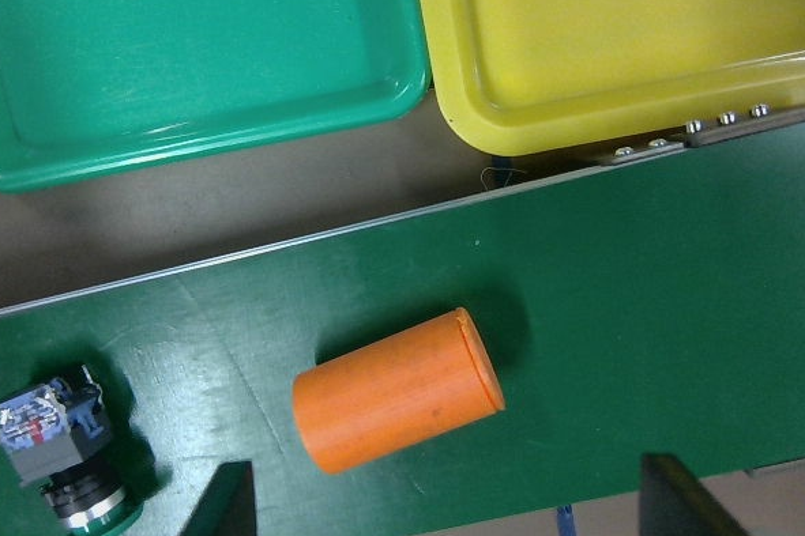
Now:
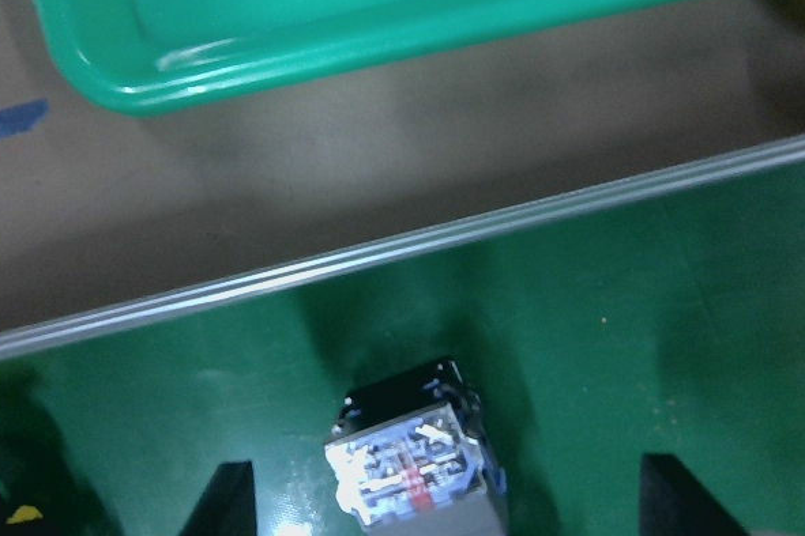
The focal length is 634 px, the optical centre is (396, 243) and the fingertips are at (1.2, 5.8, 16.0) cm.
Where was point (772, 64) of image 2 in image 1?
[408, 166]
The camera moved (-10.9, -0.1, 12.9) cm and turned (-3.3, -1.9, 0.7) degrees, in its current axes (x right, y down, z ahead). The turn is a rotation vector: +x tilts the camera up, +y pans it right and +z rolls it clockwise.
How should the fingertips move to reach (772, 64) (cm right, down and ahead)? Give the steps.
Same point in image 1: (408, 166)
Lens distortion: small
With the camera's turn undone = (408, 166) rotated by (3.3, 1.9, -0.7) degrees = (428, 128)
Shift in x = 428 − 772 = -344 px
Pixels from centre = 428 − 396 = 32 px
Depth = (focal length × move right − pixels from centre × move ahead) / shift = (634 × (-10.9) − 32 × 12.9) / (-344) = (-6910.6 − 412.8) / (-344) = -7323.4 / (-344) = 21.3 cm
Right of the camera = (x − centre x) × depth / focal length = (772 − 396) × 21.3 / 634 = 12.6 cm
Down from the camera = (y − centre y) × depth / focal length = (64 − 243) × 21.3 / 634 = -6.0 cm
Offset = (right, down, depth) − fingertips = (12.6, -6.0, 21.3) − (1.2, 5.8, 16.0) = (11.4, -11.8, 5.3) cm
Between the fingers? no
